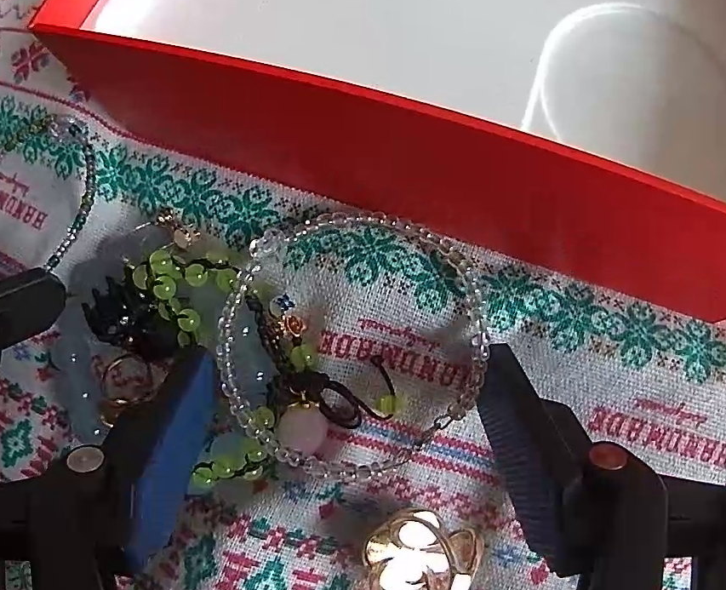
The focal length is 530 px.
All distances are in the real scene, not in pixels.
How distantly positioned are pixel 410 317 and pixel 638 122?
0.069 metres

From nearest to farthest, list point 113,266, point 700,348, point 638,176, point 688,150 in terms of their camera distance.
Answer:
1. point 638,176
2. point 688,150
3. point 700,348
4. point 113,266

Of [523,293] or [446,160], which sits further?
[523,293]

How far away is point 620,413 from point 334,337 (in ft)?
0.238

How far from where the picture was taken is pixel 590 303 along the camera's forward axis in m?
0.118

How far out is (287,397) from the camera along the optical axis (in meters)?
0.125

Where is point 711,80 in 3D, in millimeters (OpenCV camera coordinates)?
(80, -45, 92)

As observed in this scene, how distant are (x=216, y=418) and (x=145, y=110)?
0.263ft

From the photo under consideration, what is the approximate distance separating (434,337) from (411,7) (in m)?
0.078

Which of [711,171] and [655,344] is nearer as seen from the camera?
[711,171]

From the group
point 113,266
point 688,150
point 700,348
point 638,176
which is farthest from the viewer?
point 113,266

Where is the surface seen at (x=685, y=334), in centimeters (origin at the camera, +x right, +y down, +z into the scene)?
(8.0, 1.2, 11.3)

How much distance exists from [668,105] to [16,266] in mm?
186

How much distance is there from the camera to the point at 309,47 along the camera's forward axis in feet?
0.352

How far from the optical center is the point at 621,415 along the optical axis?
4.45 inches

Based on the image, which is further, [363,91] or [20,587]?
[20,587]

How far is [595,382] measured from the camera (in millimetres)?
116

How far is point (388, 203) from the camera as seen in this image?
0.119 m

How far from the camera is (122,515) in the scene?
0.068m

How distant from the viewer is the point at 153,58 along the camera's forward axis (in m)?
0.089

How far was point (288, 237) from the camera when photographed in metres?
0.131

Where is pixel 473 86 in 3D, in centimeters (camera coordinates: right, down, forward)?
(2.3, -4.3, 10.1)

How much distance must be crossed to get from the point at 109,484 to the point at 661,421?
118mm
